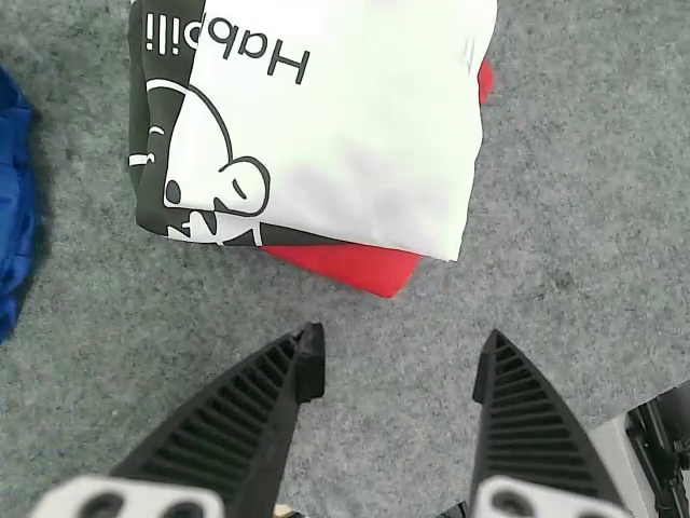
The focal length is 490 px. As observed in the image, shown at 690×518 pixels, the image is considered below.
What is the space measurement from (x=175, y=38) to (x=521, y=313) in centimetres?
25.1

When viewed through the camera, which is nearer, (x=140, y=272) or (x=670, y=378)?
(x=140, y=272)

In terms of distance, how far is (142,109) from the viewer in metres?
0.242

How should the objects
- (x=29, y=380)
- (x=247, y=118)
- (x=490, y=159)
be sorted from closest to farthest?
1. (x=247, y=118)
2. (x=29, y=380)
3. (x=490, y=159)

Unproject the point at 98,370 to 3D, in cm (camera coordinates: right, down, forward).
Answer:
(-13.0, 6.1, 26.2)

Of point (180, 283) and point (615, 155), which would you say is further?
point (615, 155)

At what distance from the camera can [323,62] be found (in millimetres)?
226

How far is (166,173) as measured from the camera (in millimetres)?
225

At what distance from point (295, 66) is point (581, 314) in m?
0.235

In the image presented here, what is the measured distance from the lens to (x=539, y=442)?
0.292 ft

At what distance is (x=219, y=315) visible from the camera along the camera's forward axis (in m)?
0.273

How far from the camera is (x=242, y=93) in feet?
0.731

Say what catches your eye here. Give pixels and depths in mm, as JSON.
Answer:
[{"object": "red shirt", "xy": [356, 269], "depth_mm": 262}]

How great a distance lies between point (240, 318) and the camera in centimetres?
27.6

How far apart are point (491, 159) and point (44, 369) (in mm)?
280

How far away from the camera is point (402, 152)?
0.209 m

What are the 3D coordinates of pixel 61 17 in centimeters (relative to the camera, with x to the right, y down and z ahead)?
(-14.7, -12.5, 25.7)

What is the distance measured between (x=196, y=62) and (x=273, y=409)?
0.182m
